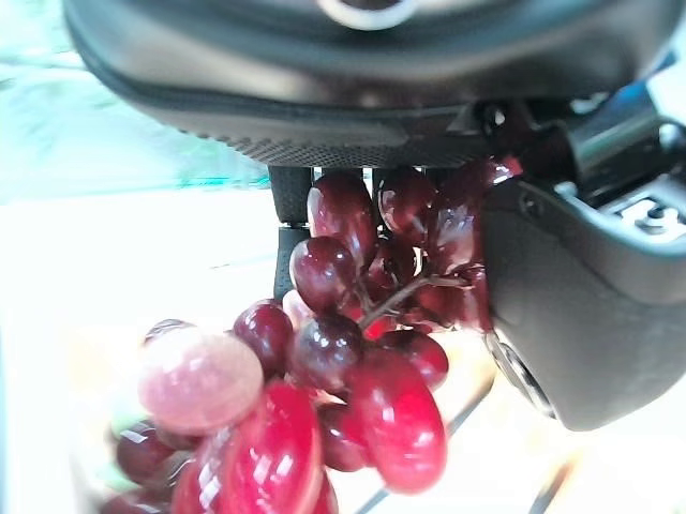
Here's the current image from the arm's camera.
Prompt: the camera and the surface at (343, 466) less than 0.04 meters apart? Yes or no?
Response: No

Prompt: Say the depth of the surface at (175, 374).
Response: ~0.060 meters

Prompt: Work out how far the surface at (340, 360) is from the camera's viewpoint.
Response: ~0.073 meters

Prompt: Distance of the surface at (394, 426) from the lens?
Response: ~0.067 meters

